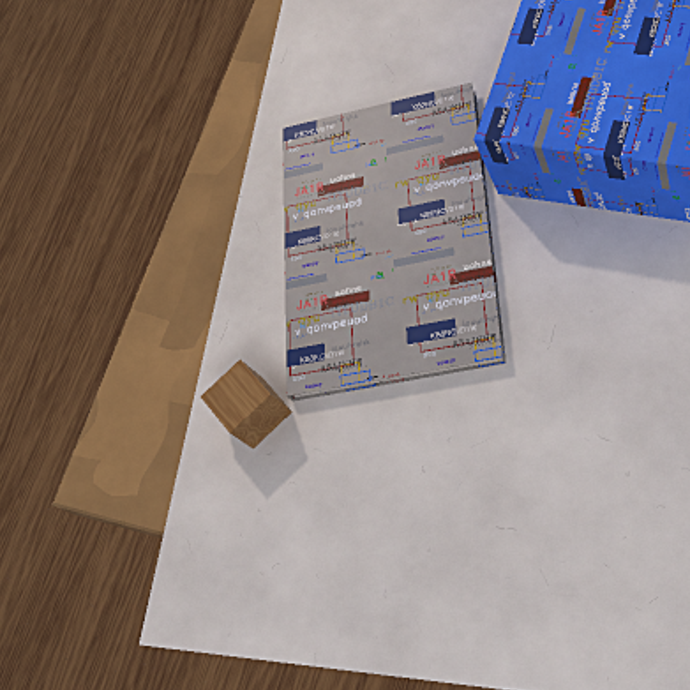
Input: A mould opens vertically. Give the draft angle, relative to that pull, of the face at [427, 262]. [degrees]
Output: 90
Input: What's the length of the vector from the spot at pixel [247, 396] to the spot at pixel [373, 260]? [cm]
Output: 12
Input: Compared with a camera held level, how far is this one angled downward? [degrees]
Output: 59
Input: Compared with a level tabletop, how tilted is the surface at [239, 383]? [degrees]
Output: 0
